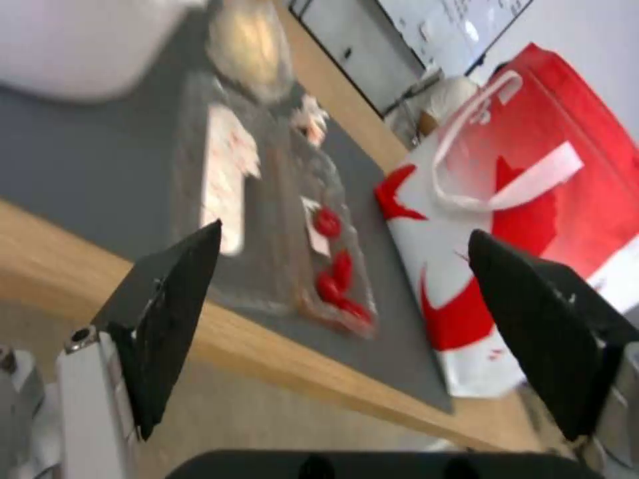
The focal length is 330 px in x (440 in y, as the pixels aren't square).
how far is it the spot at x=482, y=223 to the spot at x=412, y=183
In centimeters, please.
Looks like 14.8 cm.

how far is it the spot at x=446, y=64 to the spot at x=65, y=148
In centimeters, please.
Looks like 343.5 cm.

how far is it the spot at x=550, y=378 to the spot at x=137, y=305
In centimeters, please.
Looks like 11.0 cm.

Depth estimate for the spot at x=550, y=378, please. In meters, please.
Depth: 0.088 m.

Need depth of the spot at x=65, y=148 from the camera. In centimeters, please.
It's about 20.4 cm away.

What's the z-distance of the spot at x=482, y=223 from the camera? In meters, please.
Maybe 0.375 m.

